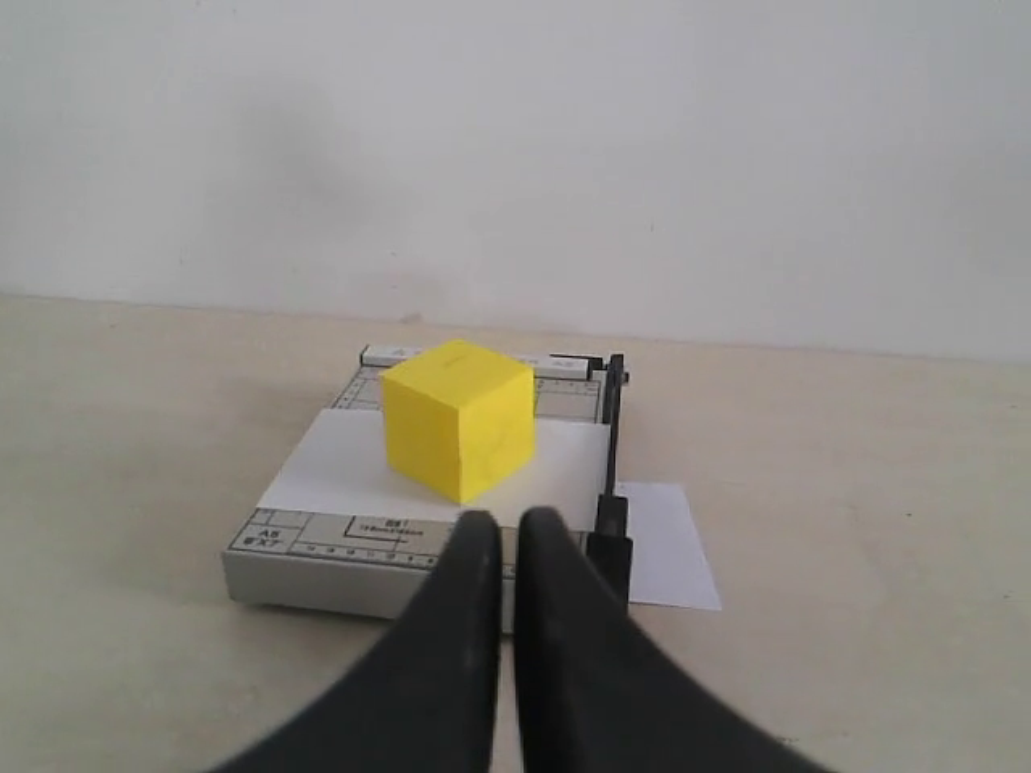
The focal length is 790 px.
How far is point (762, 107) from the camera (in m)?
0.58
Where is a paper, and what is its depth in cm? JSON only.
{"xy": [670, 575], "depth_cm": 42.4}
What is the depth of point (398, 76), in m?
0.63
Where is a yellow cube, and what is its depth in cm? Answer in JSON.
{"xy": [459, 398], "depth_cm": 40.1}
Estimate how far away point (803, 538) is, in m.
0.45
